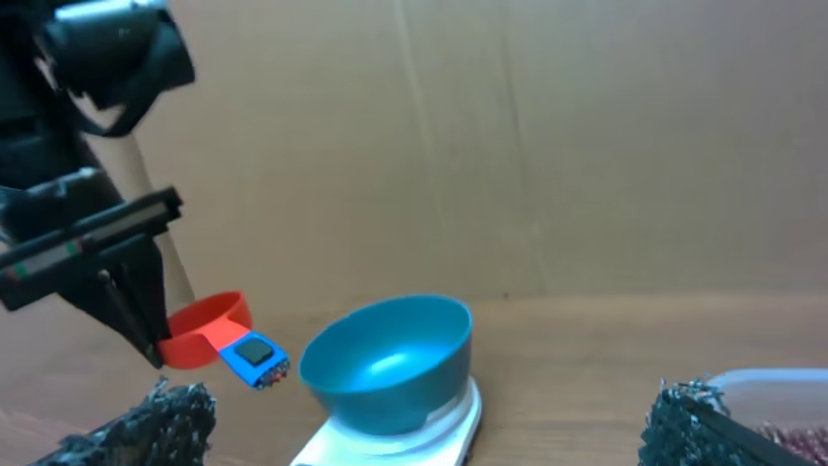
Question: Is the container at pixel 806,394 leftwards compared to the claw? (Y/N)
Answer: N.

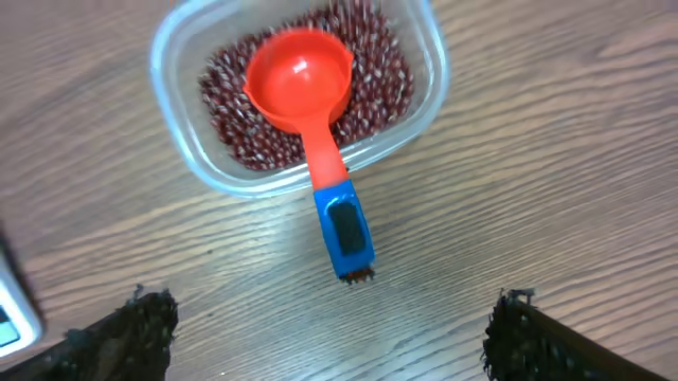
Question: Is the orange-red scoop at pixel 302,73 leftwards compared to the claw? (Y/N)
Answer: Y.

